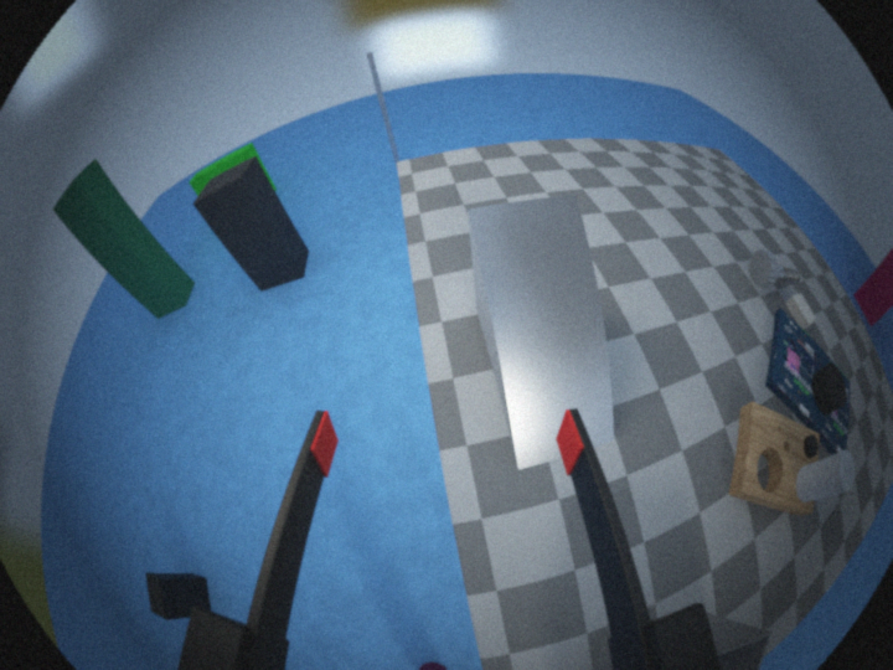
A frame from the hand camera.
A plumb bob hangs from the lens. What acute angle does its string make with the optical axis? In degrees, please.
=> 32
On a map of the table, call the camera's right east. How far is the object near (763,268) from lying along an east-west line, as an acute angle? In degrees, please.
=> 9
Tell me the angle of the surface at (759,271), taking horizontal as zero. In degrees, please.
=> 90
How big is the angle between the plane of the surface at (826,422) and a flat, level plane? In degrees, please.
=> 0
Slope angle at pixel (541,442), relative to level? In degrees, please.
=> 37
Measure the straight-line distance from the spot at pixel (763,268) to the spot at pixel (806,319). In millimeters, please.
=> 97
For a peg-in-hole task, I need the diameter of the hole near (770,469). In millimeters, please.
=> 41
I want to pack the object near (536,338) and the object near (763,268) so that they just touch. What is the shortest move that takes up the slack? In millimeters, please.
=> 289
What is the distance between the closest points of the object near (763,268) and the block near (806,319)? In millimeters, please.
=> 14
